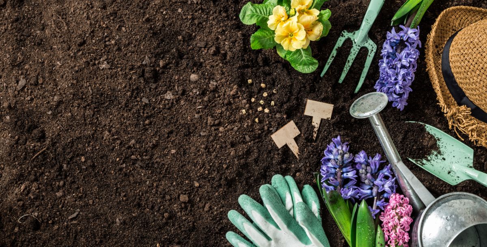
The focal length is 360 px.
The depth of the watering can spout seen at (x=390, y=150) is 57.0 cm.
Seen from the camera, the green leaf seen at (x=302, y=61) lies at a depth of 57.1 cm.
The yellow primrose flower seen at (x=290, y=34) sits 53.0 cm from the camera.
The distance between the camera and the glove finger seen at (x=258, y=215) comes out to 57.9 cm.
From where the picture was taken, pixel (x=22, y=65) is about 62.0 cm away.
